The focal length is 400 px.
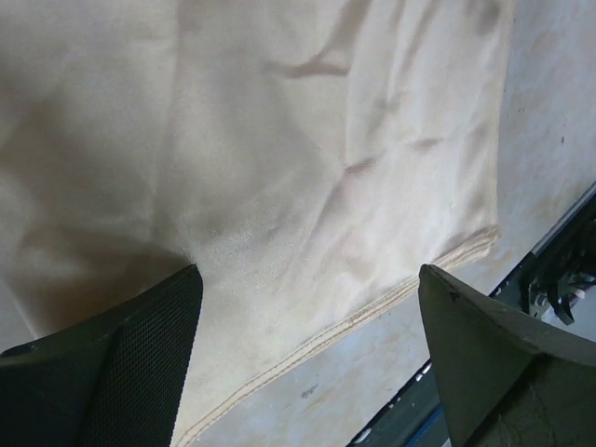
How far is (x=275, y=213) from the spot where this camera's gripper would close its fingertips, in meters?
0.03

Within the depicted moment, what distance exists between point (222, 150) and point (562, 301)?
0.40m

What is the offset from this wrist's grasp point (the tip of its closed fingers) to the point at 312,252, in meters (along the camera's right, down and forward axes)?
(0.002, -0.006, 0.039)

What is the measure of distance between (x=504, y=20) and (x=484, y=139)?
64 millimetres

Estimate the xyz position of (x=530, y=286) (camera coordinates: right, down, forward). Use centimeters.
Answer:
(20.2, 5.5, 34.1)

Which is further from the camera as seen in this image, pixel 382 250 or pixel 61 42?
pixel 382 250

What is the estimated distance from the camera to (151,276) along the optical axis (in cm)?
14.5

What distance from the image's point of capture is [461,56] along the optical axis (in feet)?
0.65

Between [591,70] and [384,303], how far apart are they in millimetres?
235

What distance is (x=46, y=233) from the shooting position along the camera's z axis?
0.397 ft

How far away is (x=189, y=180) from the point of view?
0.14 m

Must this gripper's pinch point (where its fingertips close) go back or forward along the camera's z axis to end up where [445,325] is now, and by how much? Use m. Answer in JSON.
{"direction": "back", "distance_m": 0.032}

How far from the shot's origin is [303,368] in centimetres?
21.6

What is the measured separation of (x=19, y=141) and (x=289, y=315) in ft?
0.42

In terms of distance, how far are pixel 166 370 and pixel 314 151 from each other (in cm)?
9.9

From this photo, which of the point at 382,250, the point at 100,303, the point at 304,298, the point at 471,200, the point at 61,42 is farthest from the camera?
the point at 471,200

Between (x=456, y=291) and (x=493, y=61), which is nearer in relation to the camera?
(x=456, y=291)

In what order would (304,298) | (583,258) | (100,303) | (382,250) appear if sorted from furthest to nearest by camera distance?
1. (583,258)
2. (382,250)
3. (304,298)
4. (100,303)

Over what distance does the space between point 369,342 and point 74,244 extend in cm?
17.5

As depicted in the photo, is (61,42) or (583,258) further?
(583,258)

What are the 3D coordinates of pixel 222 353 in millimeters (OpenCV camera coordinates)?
(-33, 57, 178)

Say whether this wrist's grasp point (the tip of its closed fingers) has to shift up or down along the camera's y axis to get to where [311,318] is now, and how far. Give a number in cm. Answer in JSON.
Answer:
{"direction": "down", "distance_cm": 2.9}

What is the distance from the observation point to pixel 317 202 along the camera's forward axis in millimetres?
177

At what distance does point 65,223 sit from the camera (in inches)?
4.85

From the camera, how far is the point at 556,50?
0.25m

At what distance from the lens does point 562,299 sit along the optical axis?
0.39 meters

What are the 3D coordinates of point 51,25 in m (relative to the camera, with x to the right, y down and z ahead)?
(-0.064, -0.051, 0.105)
